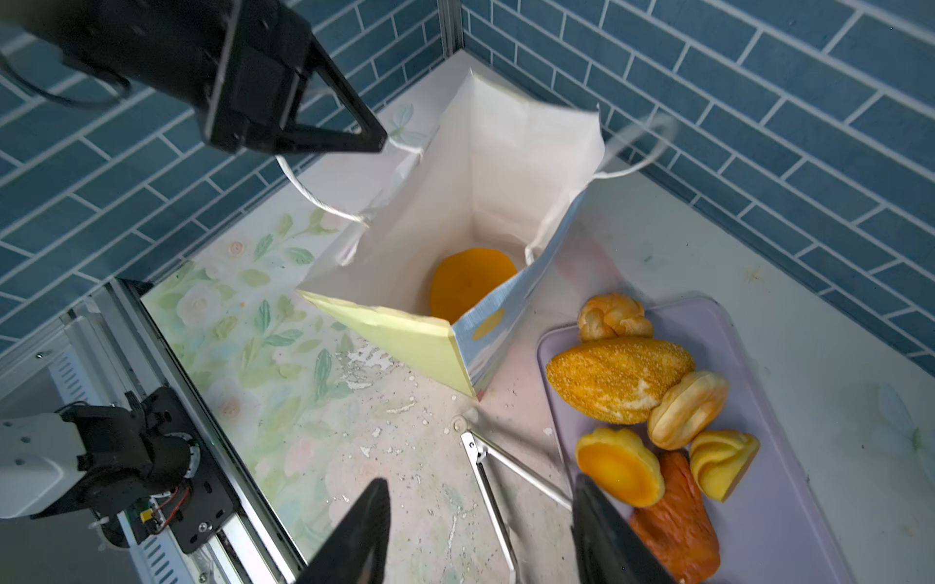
| farther one between the table seen at column 313, row 429 and the fake bread seen at column 617, row 385 | the table |
| the lavender tray seen at column 789, row 505 camera depth | 0.39 m |
| physical length of the fake bread seen at column 617, row 385 | 0.15 m |
